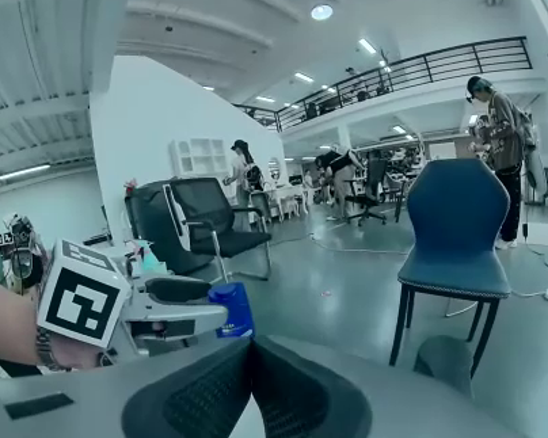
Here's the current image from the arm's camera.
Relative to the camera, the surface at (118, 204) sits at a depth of 2.21 metres.
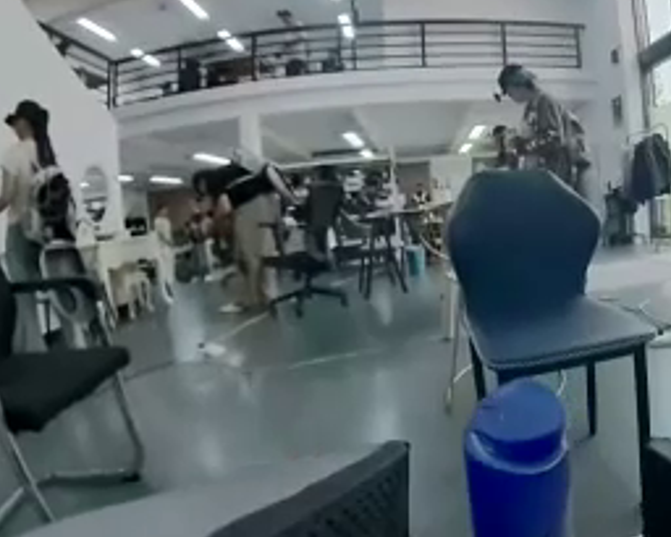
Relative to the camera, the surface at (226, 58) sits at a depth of 6.17 metres.
